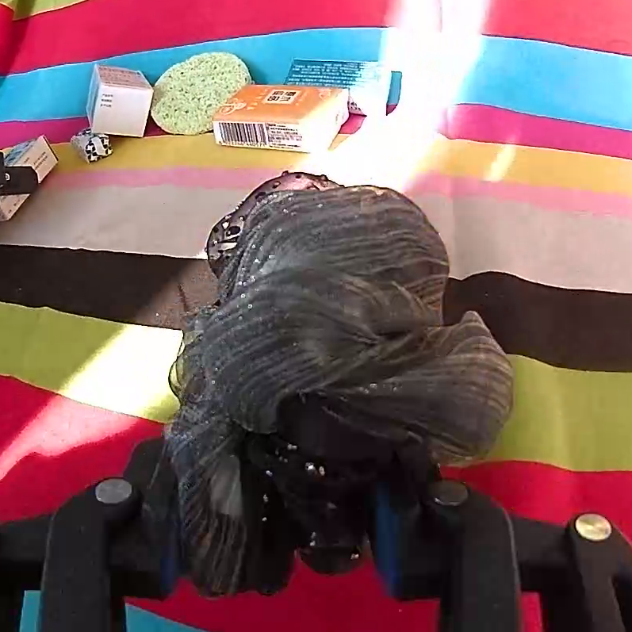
If you covered the half of the photo that does show the round green sponge, which half would stay visible, left or right?

right

Suppose I mirror this picture across its vertical axis. Would the round green sponge then appear on the left or right?

right

